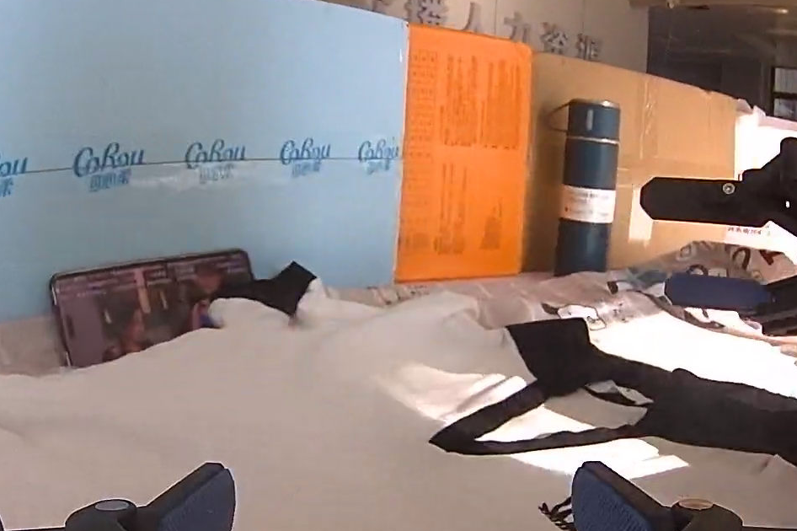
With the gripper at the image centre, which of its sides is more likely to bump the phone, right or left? left
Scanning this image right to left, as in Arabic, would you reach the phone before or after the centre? after
